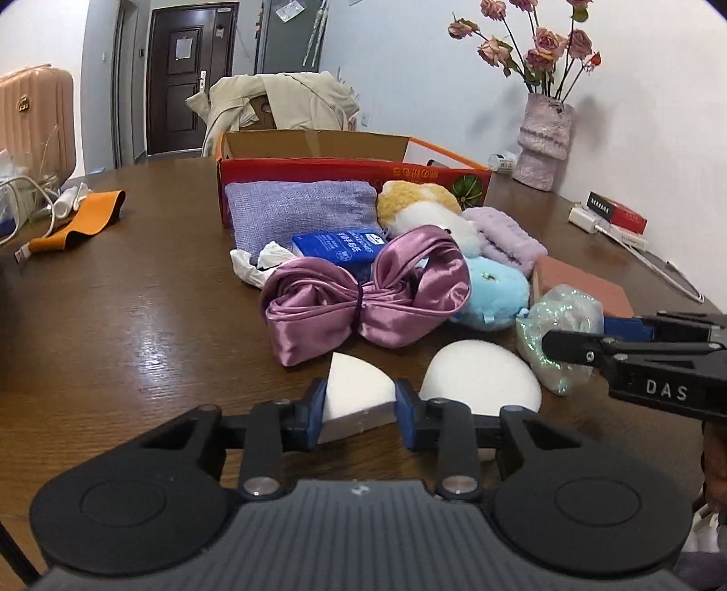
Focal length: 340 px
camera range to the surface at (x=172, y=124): 3563 mm
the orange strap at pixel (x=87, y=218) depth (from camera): 292 mm
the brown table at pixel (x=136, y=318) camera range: 197 mm
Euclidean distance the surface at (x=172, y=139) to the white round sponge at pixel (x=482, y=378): 4930 mm
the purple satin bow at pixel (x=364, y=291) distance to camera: 201 mm
